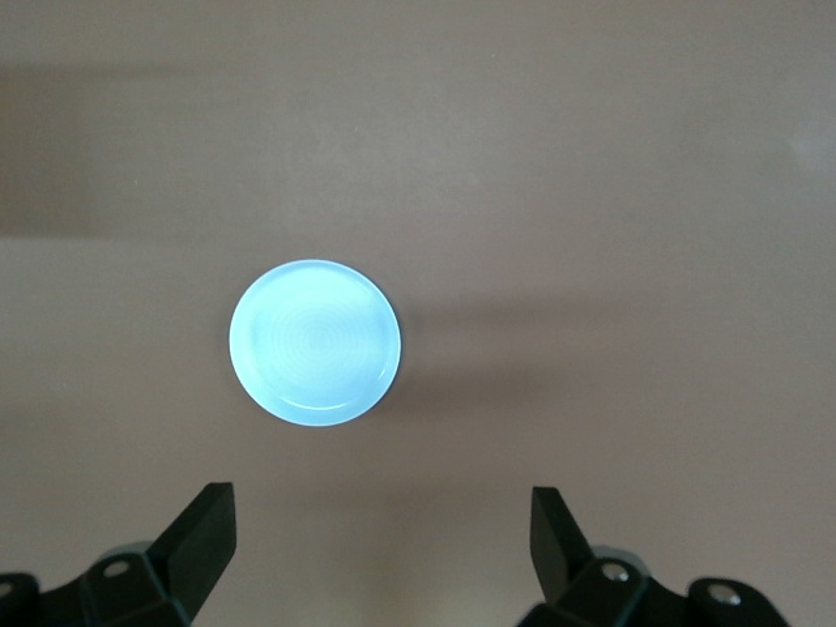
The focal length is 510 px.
[request] State whether the pale blue plate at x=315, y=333 appears left or right of the gripper.
[reply] left
[request] How far forward along the gripper's axis does the pale blue plate sit relative to the gripper's fingertips (cm)? Digits only.
[reply] 39.7
